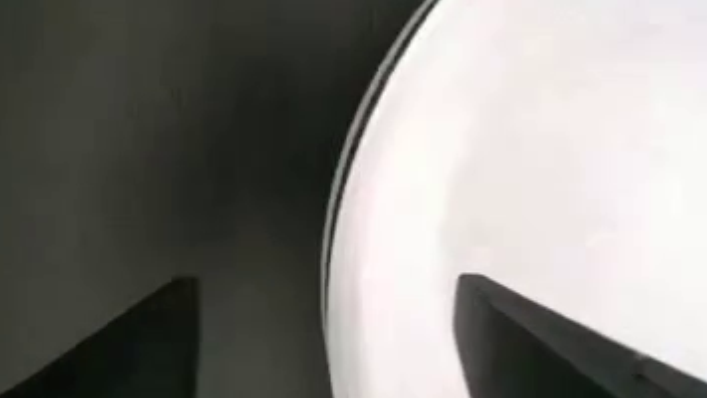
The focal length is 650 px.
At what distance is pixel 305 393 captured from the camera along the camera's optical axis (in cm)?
17.9

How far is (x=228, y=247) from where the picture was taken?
169mm

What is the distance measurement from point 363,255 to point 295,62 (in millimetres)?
55

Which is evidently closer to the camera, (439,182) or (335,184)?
(439,182)

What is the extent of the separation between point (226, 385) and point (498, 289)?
101 millimetres

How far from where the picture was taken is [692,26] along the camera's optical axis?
0.147 metres

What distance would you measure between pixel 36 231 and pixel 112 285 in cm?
2.5

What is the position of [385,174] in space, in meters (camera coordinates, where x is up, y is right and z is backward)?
(0.005, 0.006, -0.136)

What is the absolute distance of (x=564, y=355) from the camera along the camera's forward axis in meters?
0.079

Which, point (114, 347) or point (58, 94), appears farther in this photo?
point (58, 94)

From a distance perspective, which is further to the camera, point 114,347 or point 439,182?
point 439,182

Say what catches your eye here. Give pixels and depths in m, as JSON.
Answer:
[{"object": "white bowl", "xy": [666, 92], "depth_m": 0.153}]

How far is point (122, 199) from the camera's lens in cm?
16.4

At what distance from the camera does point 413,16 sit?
164mm

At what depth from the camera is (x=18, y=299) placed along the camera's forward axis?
0.165 meters

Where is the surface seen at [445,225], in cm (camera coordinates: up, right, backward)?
(-0.6, 2.0, -14.9)

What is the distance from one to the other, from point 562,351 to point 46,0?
14.1 centimetres

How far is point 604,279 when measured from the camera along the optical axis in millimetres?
162
